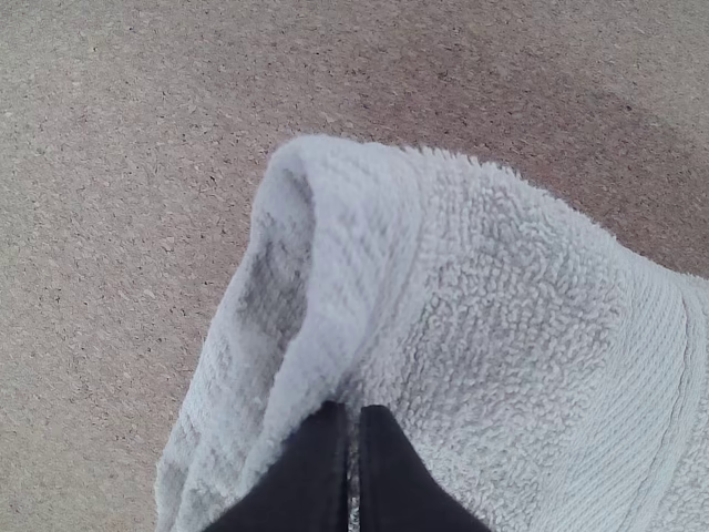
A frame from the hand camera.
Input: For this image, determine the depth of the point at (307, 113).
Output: About 14.2 cm.
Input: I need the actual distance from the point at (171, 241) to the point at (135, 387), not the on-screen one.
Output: About 3.8 cm.
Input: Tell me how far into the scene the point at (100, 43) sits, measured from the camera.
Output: About 13.7 cm.
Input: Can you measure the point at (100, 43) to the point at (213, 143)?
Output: About 4.6 cm.
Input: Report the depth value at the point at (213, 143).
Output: About 14.1 cm.
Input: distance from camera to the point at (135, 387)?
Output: About 14.2 cm.
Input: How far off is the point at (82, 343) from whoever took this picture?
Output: About 14.0 cm.
